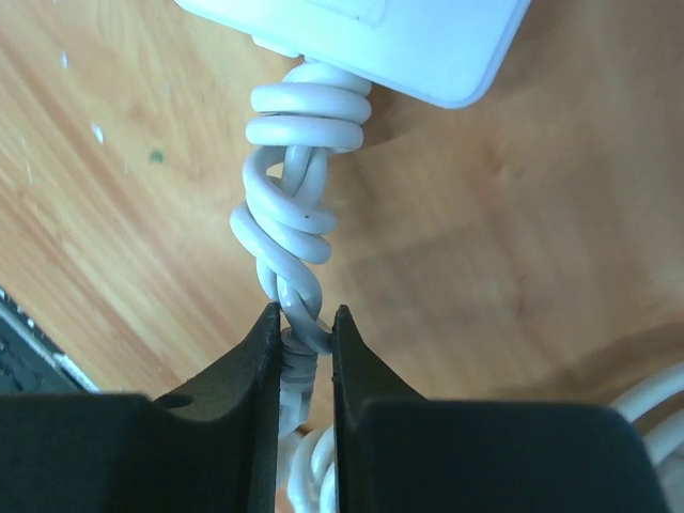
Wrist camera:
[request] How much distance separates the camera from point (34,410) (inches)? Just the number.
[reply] 1.3
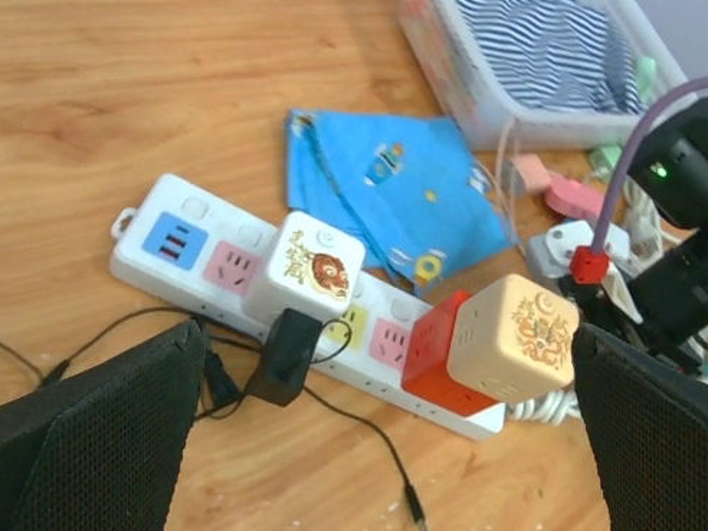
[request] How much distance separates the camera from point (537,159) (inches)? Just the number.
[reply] 25.5
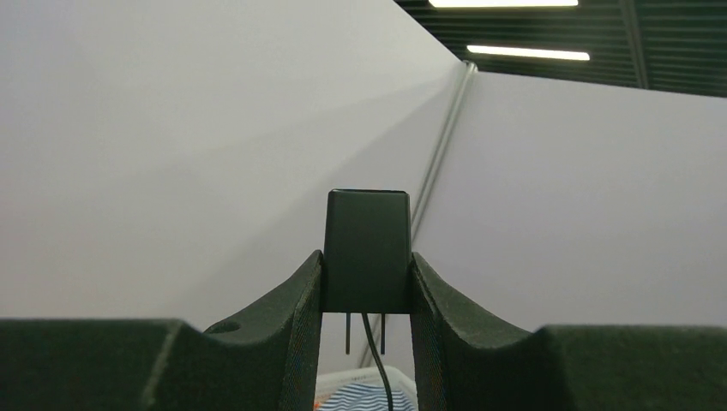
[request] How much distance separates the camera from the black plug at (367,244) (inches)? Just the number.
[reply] 5.0
